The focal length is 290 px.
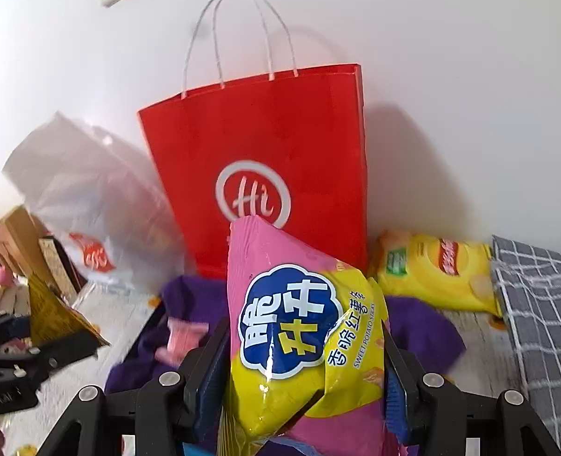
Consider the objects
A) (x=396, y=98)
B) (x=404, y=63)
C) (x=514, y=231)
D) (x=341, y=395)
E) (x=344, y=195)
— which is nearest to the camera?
(x=341, y=395)

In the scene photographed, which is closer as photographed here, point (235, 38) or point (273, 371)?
point (273, 371)

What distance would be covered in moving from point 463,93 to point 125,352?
56.0 centimetres

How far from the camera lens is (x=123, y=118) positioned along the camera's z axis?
1.374 feet

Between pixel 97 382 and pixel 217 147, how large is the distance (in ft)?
1.123

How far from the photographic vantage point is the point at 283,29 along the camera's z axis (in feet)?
0.966

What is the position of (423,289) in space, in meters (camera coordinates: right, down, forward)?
(0.168, 0.071, 0.302)

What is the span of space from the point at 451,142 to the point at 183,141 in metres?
0.321

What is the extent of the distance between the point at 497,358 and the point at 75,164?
0.565 metres

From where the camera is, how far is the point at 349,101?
0.664 ft

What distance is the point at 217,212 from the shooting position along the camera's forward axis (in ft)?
1.046

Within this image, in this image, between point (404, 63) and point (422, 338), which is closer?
point (422, 338)

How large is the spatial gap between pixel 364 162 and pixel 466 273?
0.201 meters

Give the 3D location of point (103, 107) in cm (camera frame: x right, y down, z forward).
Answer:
(-32.3, -22.4, 41.4)

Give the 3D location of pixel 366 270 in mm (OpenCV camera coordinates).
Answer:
(106, 51, 337)

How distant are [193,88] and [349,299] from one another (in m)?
0.386

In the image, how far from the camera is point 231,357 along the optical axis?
3.43 inches

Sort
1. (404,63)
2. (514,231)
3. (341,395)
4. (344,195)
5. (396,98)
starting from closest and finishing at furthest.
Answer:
(341,395)
(344,195)
(404,63)
(396,98)
(514,231)

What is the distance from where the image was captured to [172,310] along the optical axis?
35.8 centimetres

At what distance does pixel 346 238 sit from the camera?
281 millimetres

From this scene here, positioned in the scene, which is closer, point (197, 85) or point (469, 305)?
point (469, 305)

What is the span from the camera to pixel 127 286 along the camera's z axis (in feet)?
1.351

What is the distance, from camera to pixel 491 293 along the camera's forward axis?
0.910 feet
